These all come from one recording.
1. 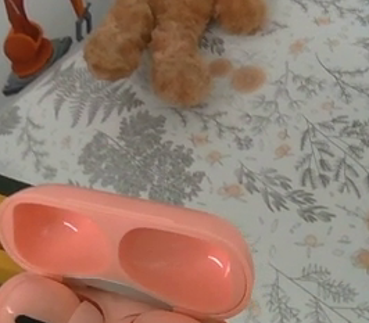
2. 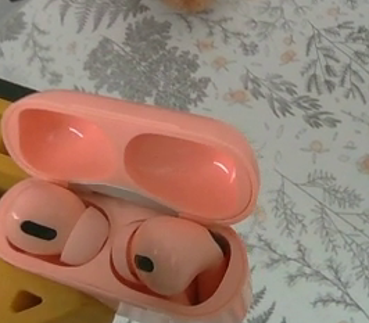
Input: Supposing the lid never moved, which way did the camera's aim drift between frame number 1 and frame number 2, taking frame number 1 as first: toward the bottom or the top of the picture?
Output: the bottom
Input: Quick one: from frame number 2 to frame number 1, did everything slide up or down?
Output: down
